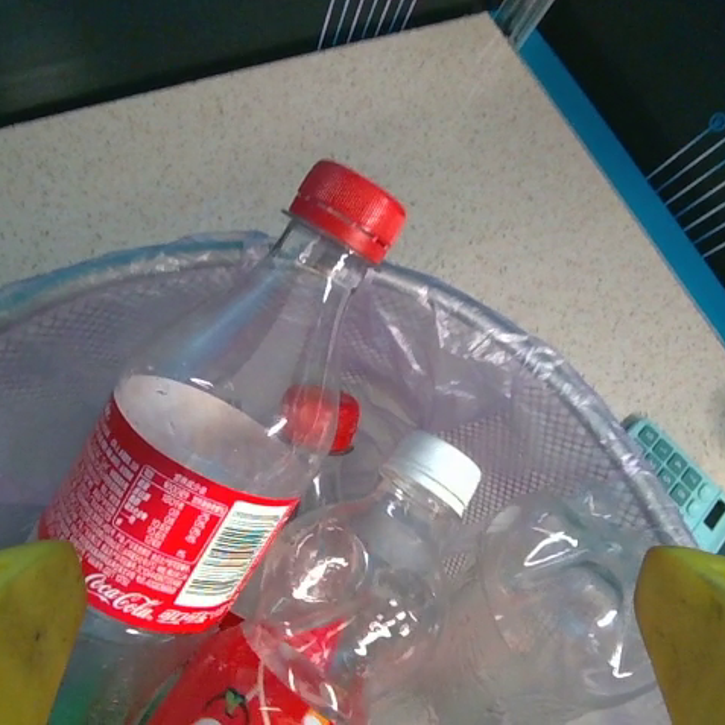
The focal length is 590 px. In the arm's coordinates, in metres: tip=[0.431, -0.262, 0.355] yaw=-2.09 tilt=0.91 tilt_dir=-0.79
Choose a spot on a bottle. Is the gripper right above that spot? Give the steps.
Bottle: pixel (208, 443)
Going straight down, the gripper lands at: (259, 587)
Error right in the picture ≈ -0.020 m
Error up in the picture ≈ 0.033 m
Picture right, in the arm's axes = (cos(yaw), sin(yaw)) = (cos(-2.09), sin(-2.09)) = (-0.496, -0.868)
Picture up, in the arm's axes = (-sin(yaw), cos(yaw)) = (0.868, -0.496)
Move = error right × picture right + error up × picture up = -0.020 × (-0.496, -0.868) + 0.033 × (0.868, -0.496) = (0.039, 0.001) m
Target = tip + move = (0.431, -0.262) + (0.039, 0.001) = (0.470, -0.261) m
Distance to move = √(0.039² + 0.001²) = 0.039 m
Lined up (within 0.02 m)? 0.039 ≥ 0.02, so no
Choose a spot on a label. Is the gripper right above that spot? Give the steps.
Label: pixel (169, 541)
Going straight down, the gripper lands at: (259, 587)
Error right in the picture ≈ -0.027 m
Error up in the picture ≈ 0.010 m
Picture right, in the arm's axes = (cos(yaw), sin(yaw)) = (cos(-2.09), sin(-2.09)) = (-0.496, -0.868)
Picture up, in the arm's axes = (-sin(yaw), cos(yaw)) = (0.868, -0.496)
Move = error right × picture right + error up × picture up = -0.027 × (-0.496, -0.868) + 0.010 × (0.868, -0.496) = (0.022, 0.018) m
Target = tip + move = (0.431, -0.262) + (0.022, 0.018) = (0.453, -0.244) m
Distance to move = √(0.022² + 0.018²) = 0.028 m
Lined up (within 0.02 m)? 0.028 ≥ 0.02, so no
